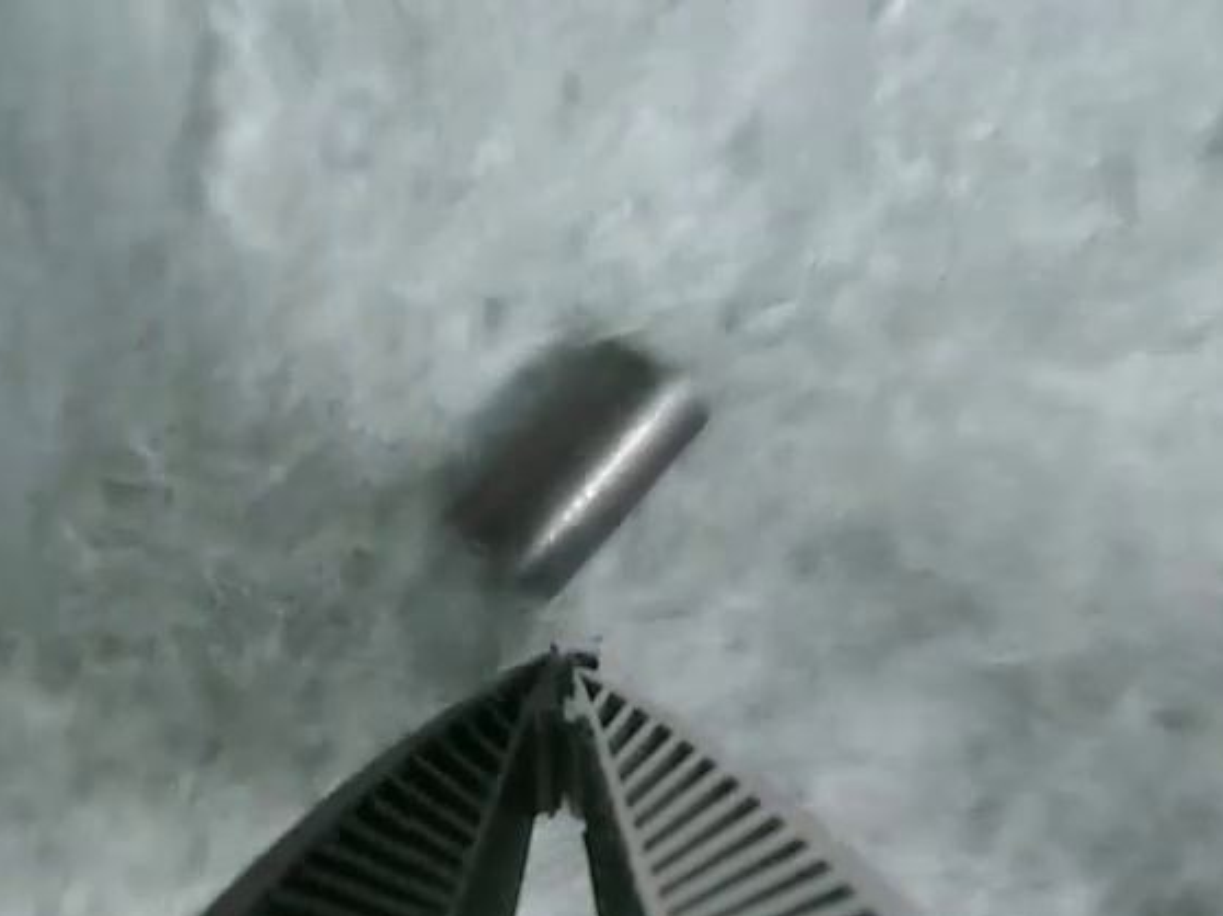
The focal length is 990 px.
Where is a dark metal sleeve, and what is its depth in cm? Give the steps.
Pixel: (579, 450)
Opposite edges: (476, 550), (652, 351)
Size in the image = √((652 - 476)² + (550 - 351)²) = 266 px
Actual size ≈ 3.5 cm
Depth = focal length · actual size / size in the image = 990 · 3.5 / 266 = 13.0 cm
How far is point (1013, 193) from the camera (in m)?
0.144
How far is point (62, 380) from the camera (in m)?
0.148
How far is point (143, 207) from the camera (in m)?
0.151
